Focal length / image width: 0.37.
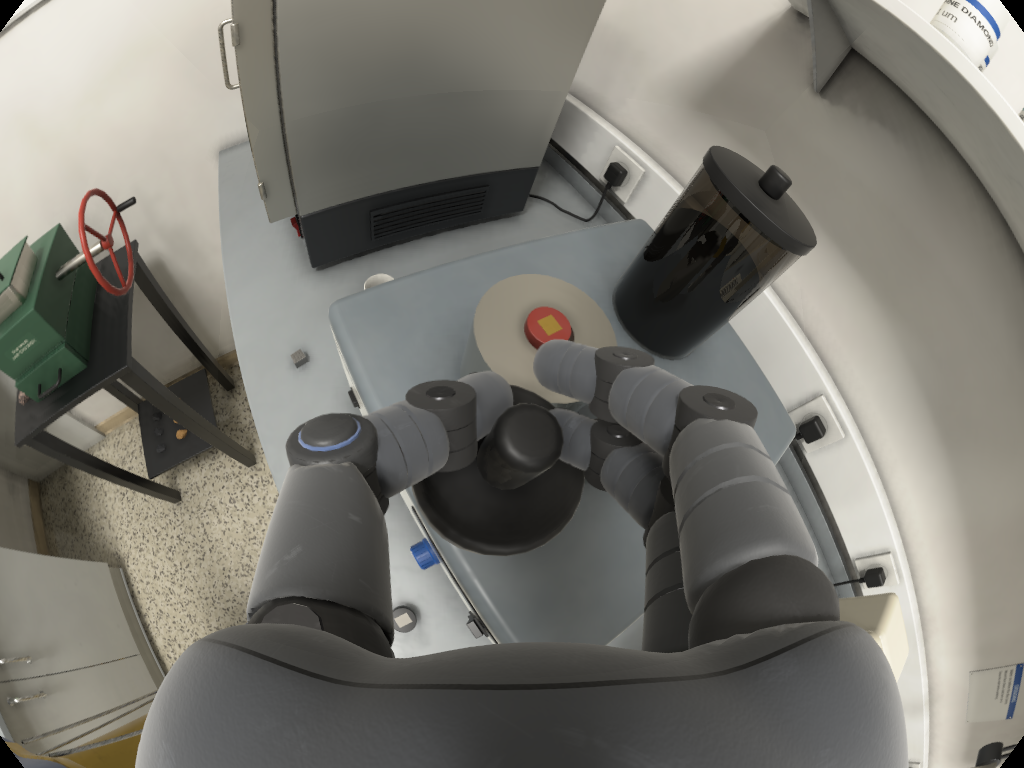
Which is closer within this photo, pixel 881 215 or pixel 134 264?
pixel 881 215

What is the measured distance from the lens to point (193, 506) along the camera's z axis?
99.2cm

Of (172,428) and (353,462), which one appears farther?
(172,428)

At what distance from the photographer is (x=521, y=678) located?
0.085ft

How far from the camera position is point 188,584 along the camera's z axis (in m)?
0.863

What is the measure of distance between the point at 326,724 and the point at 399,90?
1.612 feet

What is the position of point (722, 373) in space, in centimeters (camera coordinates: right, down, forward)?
(23.3, -1.2, 36.9)

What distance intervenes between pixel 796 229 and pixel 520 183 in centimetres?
49.1

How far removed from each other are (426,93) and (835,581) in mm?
1111

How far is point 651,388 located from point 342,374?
443 millimetres

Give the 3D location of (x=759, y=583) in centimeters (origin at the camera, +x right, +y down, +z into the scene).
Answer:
(3.4, 2.7, 3.8)

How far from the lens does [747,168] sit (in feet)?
0.752

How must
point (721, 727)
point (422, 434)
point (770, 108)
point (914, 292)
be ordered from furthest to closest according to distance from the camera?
point (770, 108) > point (914, 292) > point (422, 434) > point (721, 727)

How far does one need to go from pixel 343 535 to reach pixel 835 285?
64.4 cm

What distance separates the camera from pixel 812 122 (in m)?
0.313

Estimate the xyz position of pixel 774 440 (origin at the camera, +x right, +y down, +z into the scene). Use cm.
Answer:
(30.0, 6.4, 35.1)

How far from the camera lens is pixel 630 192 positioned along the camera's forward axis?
2.023ft

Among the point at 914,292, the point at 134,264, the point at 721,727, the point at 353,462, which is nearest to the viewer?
the point at 721,727

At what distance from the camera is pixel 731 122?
0.421 metres

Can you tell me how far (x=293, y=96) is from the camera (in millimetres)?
259

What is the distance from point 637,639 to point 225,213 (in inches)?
38.95

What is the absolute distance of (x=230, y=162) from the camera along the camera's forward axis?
0.579 meters

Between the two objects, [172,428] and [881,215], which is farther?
[172,428]
